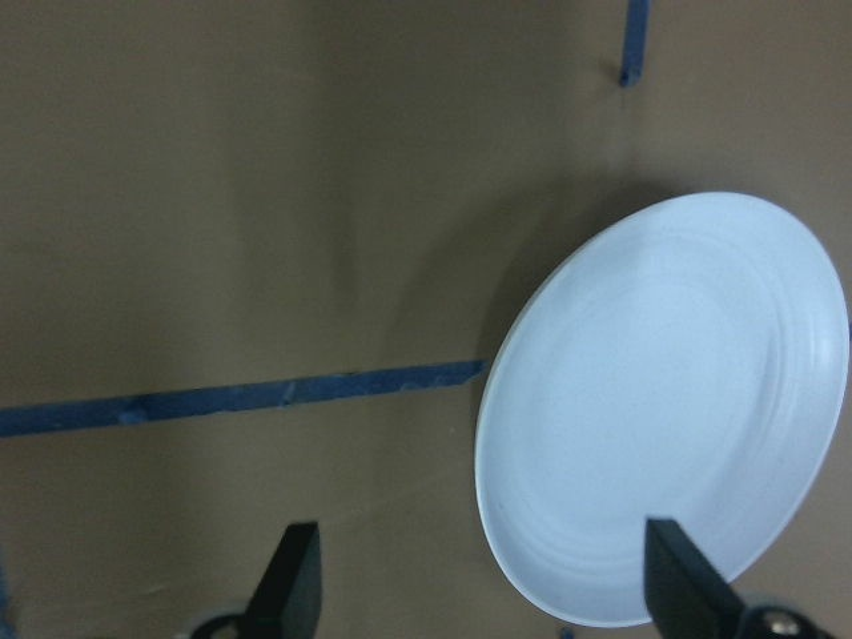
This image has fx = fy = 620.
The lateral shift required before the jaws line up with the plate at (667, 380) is 9.9 centimetres to the right.
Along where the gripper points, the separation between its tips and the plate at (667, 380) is 13.4 centimetres.
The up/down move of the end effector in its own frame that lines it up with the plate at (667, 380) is 1.5 centimetres up.
